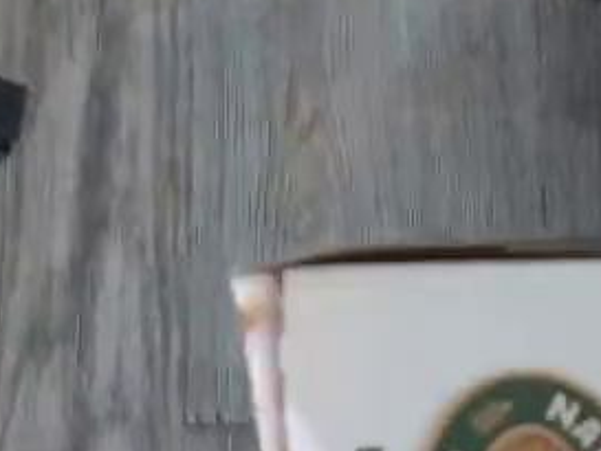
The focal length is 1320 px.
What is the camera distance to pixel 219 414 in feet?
1.60

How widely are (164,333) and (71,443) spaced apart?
0.05 metres

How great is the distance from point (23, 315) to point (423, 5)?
0.643 feet

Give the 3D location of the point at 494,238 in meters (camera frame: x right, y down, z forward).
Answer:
(0.074, 0.005, 0.507)

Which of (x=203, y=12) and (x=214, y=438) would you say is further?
(x=203, y=12)

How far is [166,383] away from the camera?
1.601 ft

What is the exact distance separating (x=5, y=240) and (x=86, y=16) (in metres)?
0.09

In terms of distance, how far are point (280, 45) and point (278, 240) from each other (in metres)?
0.08

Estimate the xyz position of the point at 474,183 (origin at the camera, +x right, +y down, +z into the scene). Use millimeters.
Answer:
(67, -16, 511)

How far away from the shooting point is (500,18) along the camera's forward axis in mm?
525

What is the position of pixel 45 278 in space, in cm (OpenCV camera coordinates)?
(-9.6, 2.0, 49.4)

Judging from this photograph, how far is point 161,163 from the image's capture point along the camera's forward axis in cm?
50.4

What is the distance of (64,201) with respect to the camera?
0.50 m

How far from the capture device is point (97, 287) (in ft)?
1.62

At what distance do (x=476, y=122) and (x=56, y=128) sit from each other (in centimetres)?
16.2

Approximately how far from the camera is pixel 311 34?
518mm

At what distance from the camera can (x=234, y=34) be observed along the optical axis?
1.693 feet

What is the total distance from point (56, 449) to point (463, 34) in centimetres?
22.3

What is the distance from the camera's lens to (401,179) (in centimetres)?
50.9
